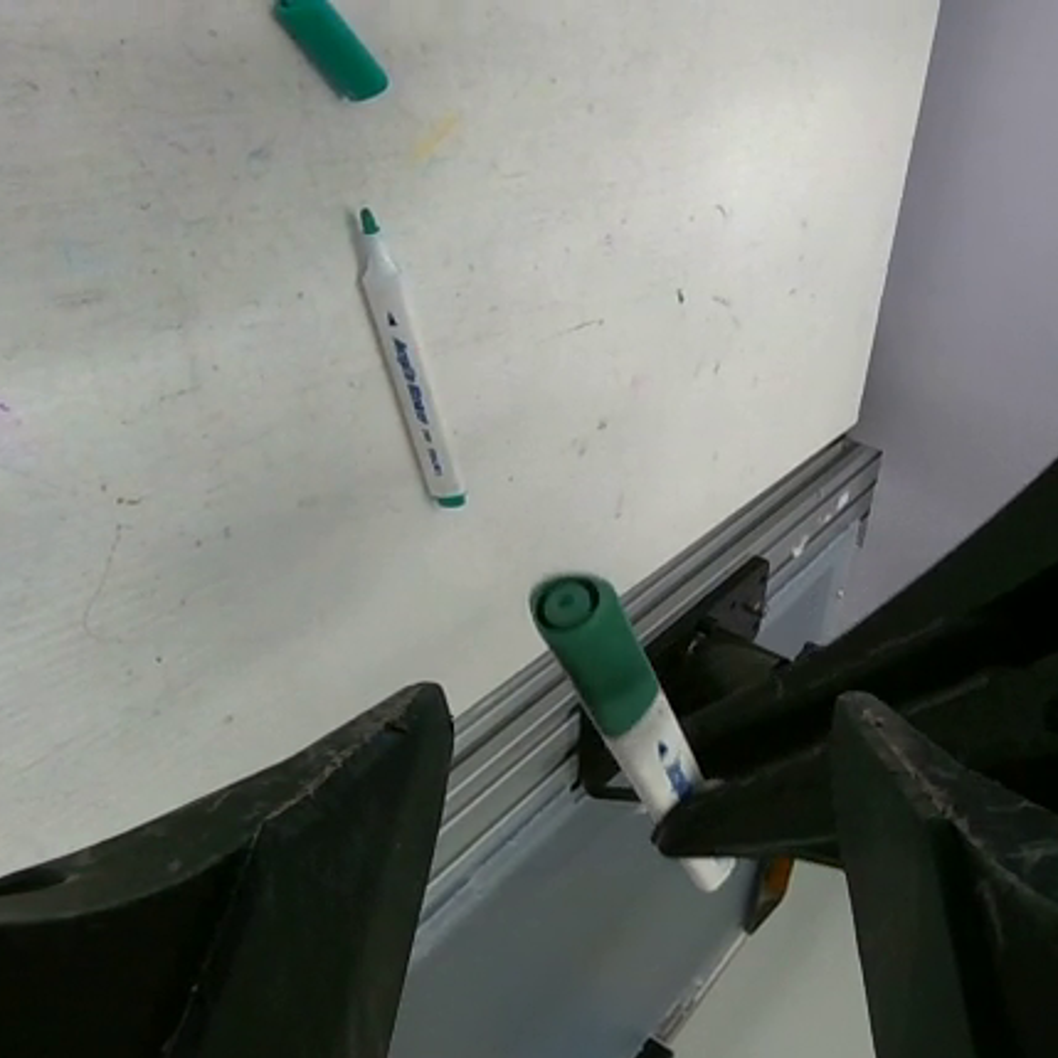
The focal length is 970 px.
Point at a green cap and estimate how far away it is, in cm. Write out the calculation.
Position in the image: (578, 615)
Edges: (563, 667), (633, 632)
Span in the image = sqrt((633 - 563)**2 + (667 - 632)**2) = 78 px
Real span ~ 1.1 cm
Distance from the camera = focal length * real span / span in the image = 970 * 1.1 / 78 = 13.7 cm
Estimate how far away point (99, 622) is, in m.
0.26
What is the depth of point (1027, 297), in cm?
67.0
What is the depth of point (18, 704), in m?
0.25
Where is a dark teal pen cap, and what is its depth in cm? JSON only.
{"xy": [358, 85], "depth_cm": 25.7}
